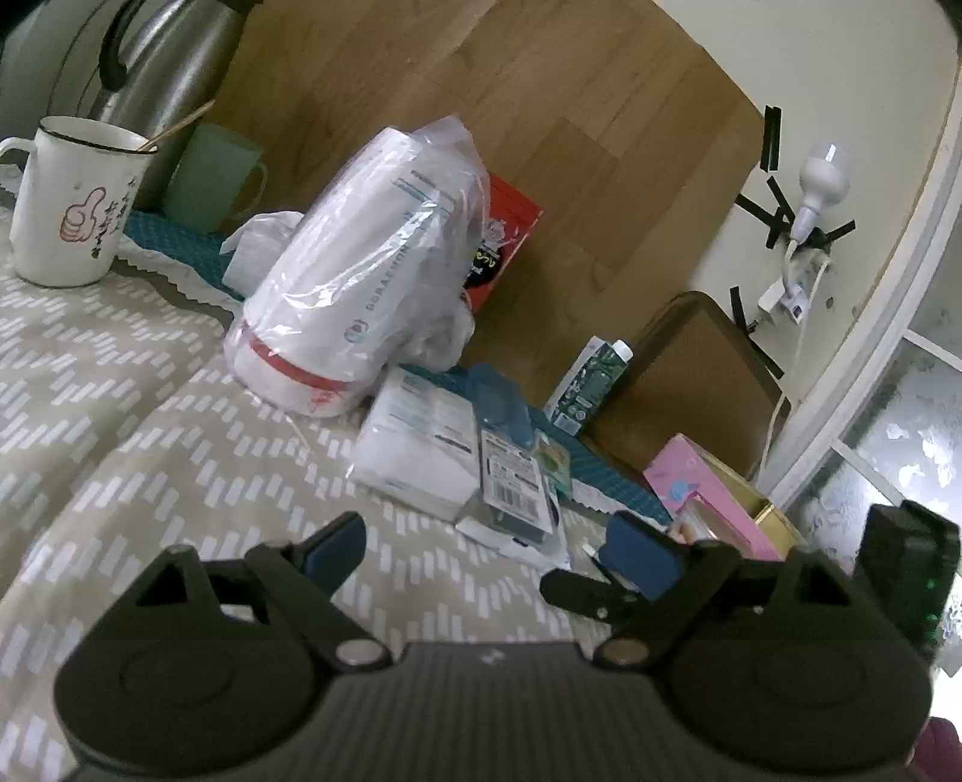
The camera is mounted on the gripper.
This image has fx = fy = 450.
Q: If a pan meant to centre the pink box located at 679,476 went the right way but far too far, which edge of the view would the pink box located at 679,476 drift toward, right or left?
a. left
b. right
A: a.
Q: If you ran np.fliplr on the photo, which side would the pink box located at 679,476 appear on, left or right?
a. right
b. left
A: b.
